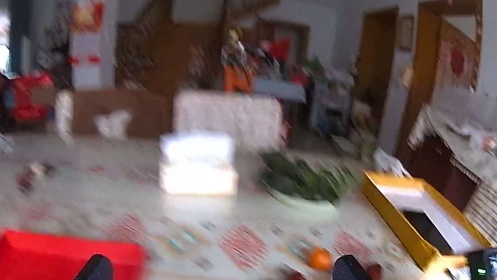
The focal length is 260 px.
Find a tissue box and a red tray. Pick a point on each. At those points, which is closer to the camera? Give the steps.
Tissue box: at (185, 178), depth ≈ 48.8 cm
Red tray: at (25, 269), depth ≈ 26.8 cm
Depths: 26.8 < 48.8
Closer to the camera: red tray
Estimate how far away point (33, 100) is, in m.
2.11
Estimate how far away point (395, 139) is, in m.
2.51
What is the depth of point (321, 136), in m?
3.68
